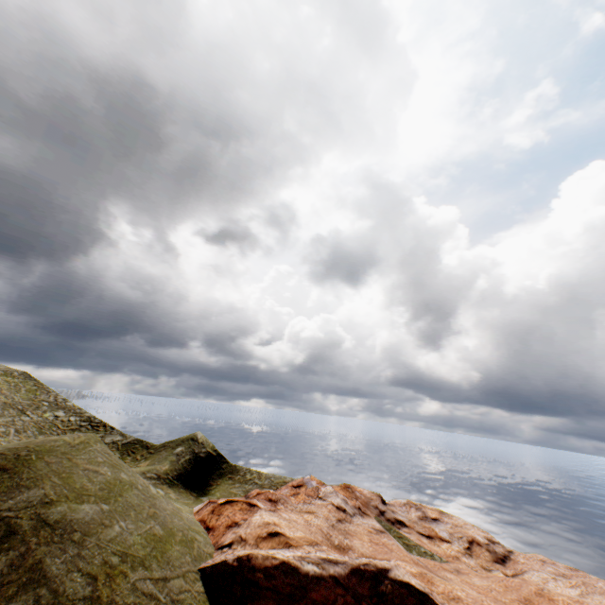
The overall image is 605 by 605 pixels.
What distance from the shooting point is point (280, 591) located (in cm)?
1437

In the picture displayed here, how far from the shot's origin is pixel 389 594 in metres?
14.6

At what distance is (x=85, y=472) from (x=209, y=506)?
9.65 metres

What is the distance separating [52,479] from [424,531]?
3499cm

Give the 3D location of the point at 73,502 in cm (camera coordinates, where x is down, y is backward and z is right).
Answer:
(874, -1323, -1002)

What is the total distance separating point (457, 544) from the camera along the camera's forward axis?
32062 millimetres

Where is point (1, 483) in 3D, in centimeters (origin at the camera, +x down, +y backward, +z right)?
(753, -1258, -1252)

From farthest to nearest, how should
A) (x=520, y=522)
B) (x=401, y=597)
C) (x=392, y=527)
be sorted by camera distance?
1. (x=520, y=522)
2. (x=392, y=527)
3. (x=401, y=597)

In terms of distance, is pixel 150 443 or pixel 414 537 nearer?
pixel 414 537

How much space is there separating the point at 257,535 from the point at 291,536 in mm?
2136

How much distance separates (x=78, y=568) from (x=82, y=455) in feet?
19.9

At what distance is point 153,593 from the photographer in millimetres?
12289

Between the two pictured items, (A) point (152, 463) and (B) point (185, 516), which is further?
(A) point (152, 463)

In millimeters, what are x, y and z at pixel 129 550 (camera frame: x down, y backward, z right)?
(10690, -13031, -7432)

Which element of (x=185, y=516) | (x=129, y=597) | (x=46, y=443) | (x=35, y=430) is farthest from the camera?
(x=35, y=430)

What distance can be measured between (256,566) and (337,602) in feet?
13.8

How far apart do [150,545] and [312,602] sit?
810 centimetres

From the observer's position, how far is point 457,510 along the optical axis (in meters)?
79.4

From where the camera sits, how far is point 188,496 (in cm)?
2878

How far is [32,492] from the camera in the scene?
12727 millimetres

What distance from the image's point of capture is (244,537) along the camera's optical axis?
1712 centimetres

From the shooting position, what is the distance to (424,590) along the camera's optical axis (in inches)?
597

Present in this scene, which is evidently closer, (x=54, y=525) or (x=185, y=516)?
(x=54, y=525)
